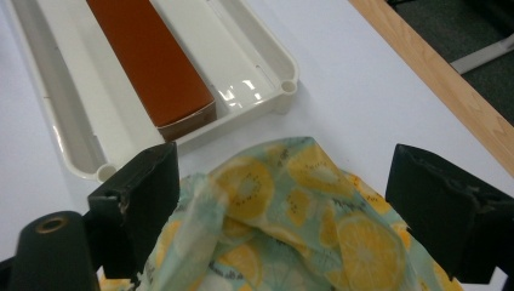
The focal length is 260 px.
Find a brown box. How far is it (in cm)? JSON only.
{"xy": [172, 90], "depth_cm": 19.9}
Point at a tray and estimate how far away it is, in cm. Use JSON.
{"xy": [104, 130], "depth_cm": 24.1}
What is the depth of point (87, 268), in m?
0.05
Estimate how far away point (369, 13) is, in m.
0.36
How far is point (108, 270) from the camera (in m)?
0.07
